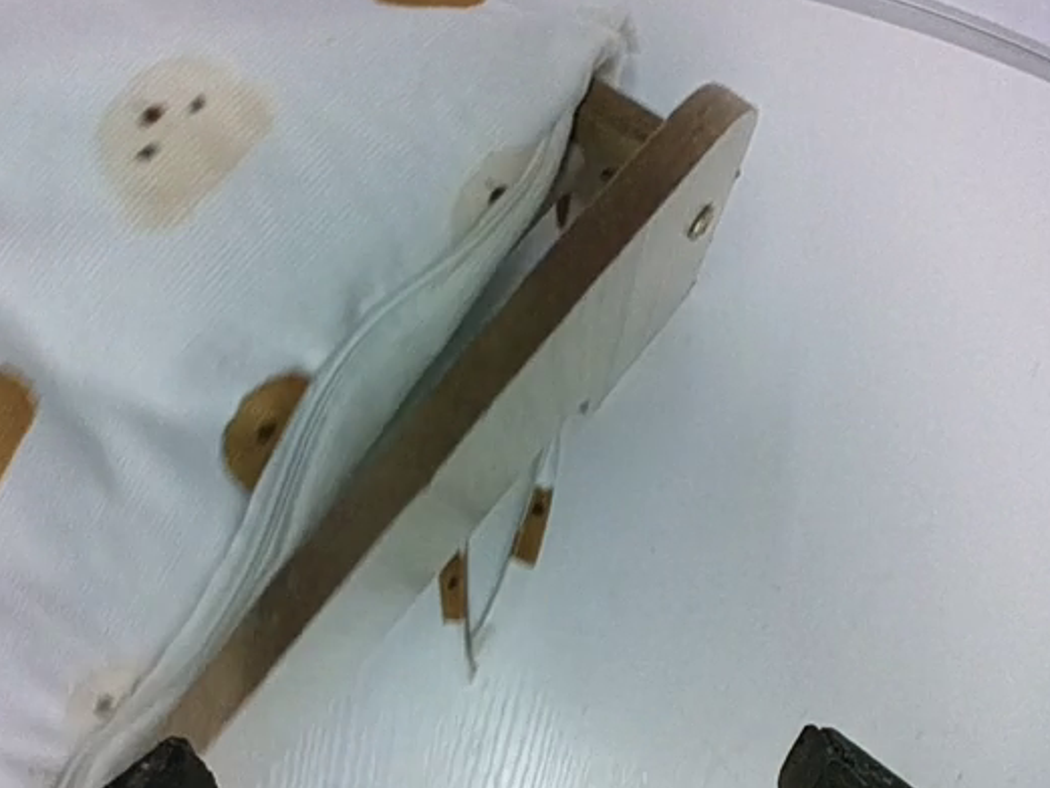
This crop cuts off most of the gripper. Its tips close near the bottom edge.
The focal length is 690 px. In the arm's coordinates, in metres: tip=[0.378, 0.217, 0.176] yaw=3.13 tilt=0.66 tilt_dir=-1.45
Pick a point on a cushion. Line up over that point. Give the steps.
Cushion: pixel (196, 196)
Going straight down, the gripper lands at: (547, 651)
Gap right in the image ≈ -0.065 m
Gap up in the image ≈ 0.108 m
Image right, in the arm's axes = (cos(yaw), sin(yaw)) = (cos(3.13), sin(3.13)) = (-1.000, 0.012)
Image up, in the arm's axes = (-sin(yaw), cos(yaw)) = (-0.012, -1.000)
Move = gap right × image right + gap up × image up = -0.065 × (-1.000, 0.012) + 0.108 × (-0.012, -1.000) = (0.064, -0.109) m
New position = tip + move = (0.378, 0.217) + (0.064, -0.109) = (0.442, 0.108) m
Distance to move = √(0.064² + (-0.109)²) = 0.126 m
Lined up to begin with (within 0.02 m)? 0.126 ≥ 0.02, so no
